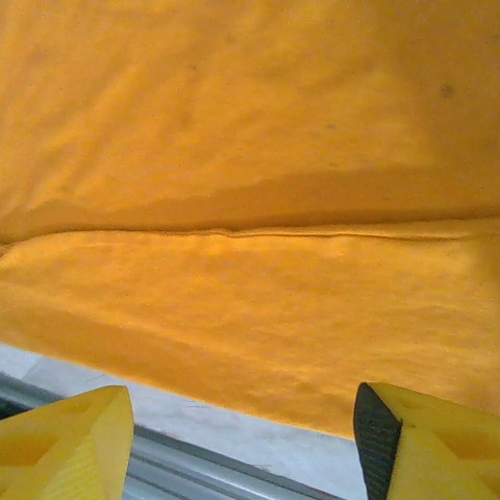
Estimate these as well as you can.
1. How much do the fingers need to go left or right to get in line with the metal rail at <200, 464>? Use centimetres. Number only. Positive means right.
-2.9
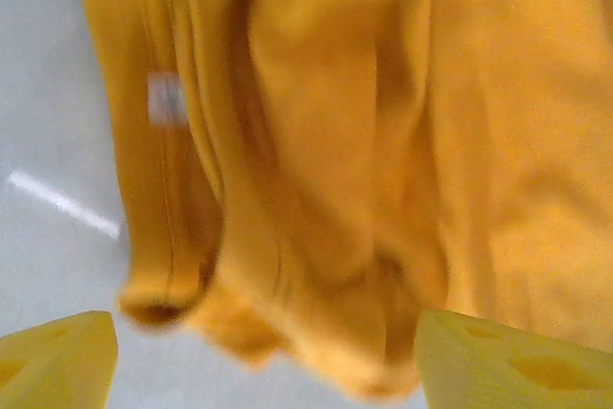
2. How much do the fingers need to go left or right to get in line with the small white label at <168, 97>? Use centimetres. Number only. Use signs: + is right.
-3.2
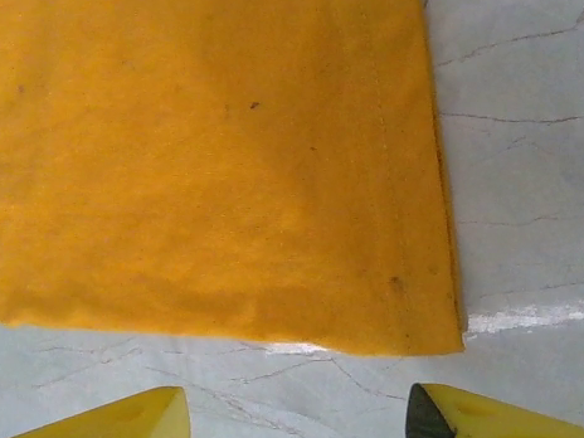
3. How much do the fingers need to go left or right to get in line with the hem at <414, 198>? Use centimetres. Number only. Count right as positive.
3.3
